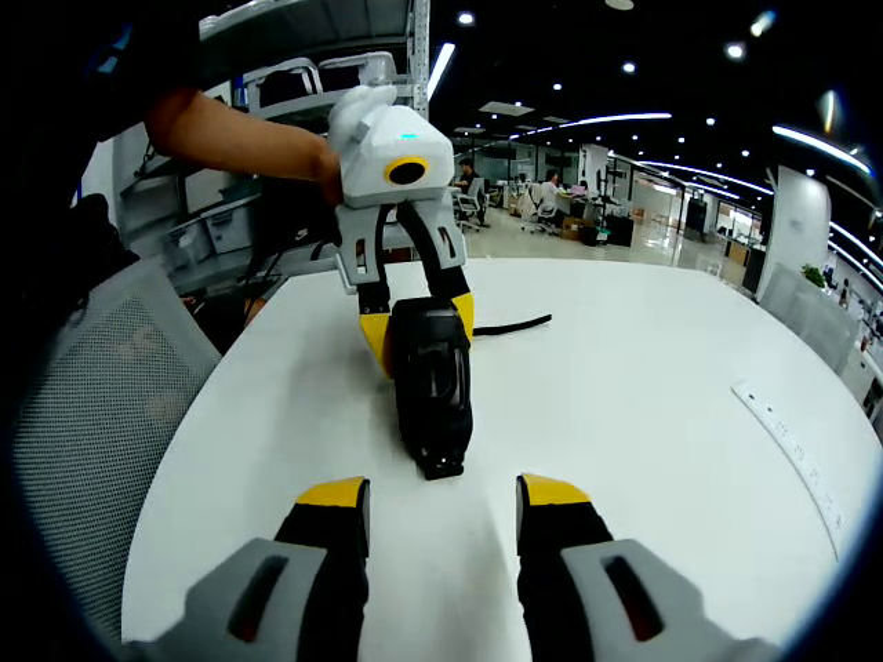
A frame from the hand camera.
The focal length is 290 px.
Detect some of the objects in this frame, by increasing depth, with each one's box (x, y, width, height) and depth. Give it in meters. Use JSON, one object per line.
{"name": "metal shelf", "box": [168, 223, 246, 71], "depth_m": 0.887}
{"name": "clear plastic bin", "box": [200, 194, 59, 60], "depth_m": 1.001}
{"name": "cardboard box", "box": [560, 217, 33, 24], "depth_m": 4.142}
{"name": "white office chair", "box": [522, 183, 35, 51], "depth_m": 4.478}

